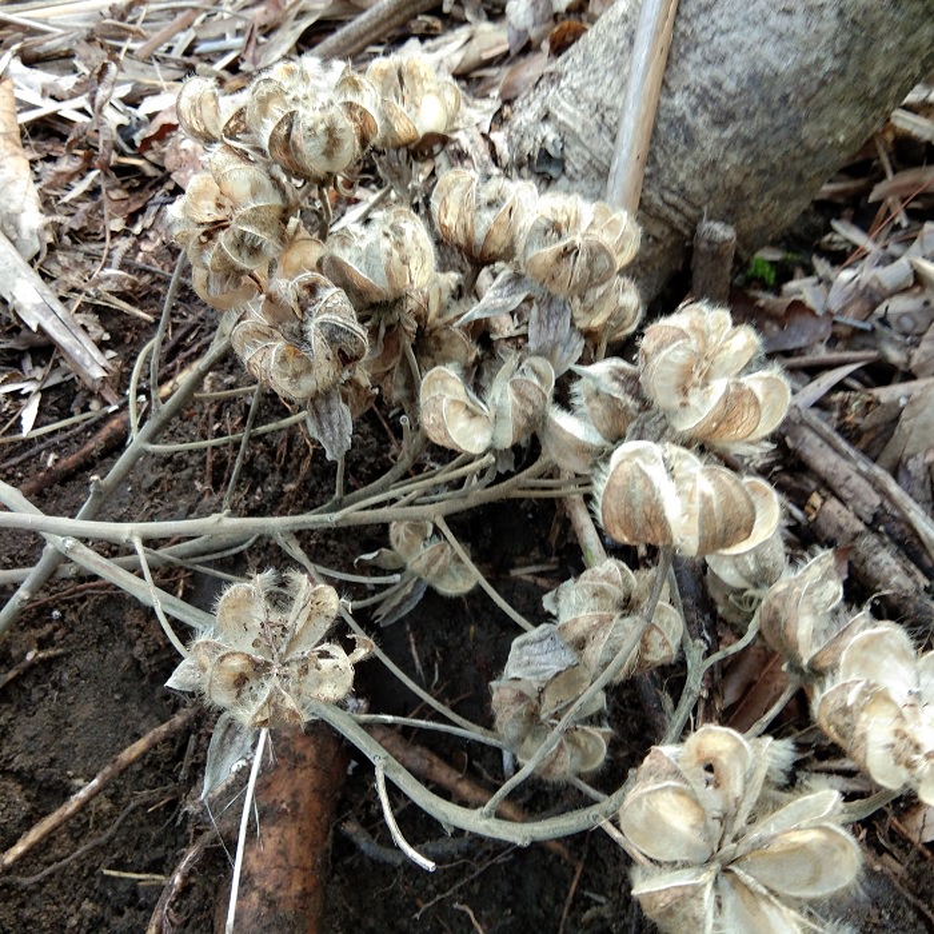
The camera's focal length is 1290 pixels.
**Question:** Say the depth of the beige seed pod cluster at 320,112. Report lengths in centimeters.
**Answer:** Looks like 24.8 centimeters.

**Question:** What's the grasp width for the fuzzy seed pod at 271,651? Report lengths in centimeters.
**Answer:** That'd be about 3.7 centimeters.

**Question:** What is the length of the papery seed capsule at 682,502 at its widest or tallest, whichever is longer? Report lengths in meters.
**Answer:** 0.030 meters, roughly.

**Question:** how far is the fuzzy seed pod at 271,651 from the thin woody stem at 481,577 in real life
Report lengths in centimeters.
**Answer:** It's about 5.4 centimeters.

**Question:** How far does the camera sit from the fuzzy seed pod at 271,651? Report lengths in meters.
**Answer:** The fuzzy seed pod at 271,651 sits about 0.237 meters away.

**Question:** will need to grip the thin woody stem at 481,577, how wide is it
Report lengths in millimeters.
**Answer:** Probably around 2 millimeters.

